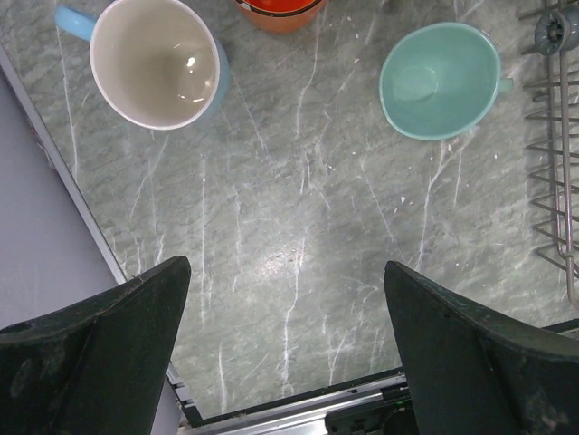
(1) aligned with the light blue mug at (159, 65) within 0.05 m?
Solution: No
(2) Would a 0.5 m advance of the TCP along its approach vector fall short of the mint green mug at (441, 82)?
Solution: No
(3) How much approach distance remains between the fingertips and the light blue mug at (159, 65)? Answer in m. No need to be exact. Number only.
Solution: 0.23
(4) Estimate the distance between the camera and the dish rack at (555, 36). Answer in m. No need to be exact. Number only.
Solution: 0.25
(5) left/right distance from the fingertips to the mint green mug at (441, 82)
Answer in m. No need to be exact. Number only. Count right as positive.
Solution: 0.14
